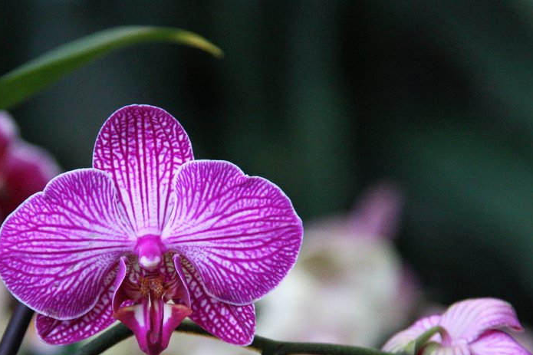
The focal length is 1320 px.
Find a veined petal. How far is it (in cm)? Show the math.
Pixel: (63, 244)
Edge pixels: (27, 304), (105, 174)
Apparent size = sqrt((105 - 27)**2 + (304 - 174)**2) = 152 px
Actual size ~ 4.0 cm
Depth = focal length * actual size / apparent size = 1320 * 4.0 / 152 = 34.7 cm
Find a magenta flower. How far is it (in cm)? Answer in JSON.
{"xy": [149, 240], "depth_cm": 35.5}
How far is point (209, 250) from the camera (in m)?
0.355
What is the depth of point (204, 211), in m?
0.348
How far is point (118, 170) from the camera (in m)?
0.350
